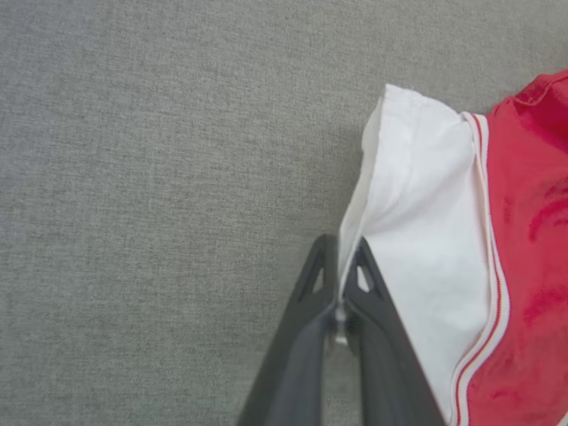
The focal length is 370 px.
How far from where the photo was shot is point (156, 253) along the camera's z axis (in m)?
0.172

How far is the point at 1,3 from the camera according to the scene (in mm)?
188

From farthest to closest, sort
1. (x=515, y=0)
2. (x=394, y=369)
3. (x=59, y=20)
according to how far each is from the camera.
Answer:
(x=515, y=0) > (x=59, y=20) > (x=394, y=369)

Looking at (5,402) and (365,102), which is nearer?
(5,402)

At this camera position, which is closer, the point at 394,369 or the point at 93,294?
the point at 394,369

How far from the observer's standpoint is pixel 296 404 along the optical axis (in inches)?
2.37

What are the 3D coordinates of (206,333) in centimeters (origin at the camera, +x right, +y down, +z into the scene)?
(-3.5, 5.4, 16.9)

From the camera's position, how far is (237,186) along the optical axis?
0.186 metres

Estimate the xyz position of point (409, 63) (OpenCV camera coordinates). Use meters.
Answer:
(0.081, -0.098, 0.232)

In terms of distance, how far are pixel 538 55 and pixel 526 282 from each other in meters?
0.190

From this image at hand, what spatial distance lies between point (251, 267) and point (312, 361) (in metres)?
0.114

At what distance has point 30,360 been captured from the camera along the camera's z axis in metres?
0.154

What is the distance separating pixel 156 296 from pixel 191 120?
3.42 inches

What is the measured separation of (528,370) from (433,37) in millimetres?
222

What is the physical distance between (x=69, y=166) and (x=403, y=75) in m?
0.192

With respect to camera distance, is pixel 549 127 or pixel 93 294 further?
pixel 549 127

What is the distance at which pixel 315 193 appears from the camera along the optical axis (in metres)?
0.194

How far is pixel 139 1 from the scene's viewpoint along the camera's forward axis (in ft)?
0.667

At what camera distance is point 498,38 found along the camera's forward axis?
0.262 meters

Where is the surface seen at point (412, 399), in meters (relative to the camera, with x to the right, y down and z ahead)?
(0.021, 0.031, 0.058)

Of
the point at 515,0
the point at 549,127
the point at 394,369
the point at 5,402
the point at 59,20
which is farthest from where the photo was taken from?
the point at 515,0

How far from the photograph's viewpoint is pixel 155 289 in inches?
6.63

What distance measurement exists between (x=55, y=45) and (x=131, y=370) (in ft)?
0.515
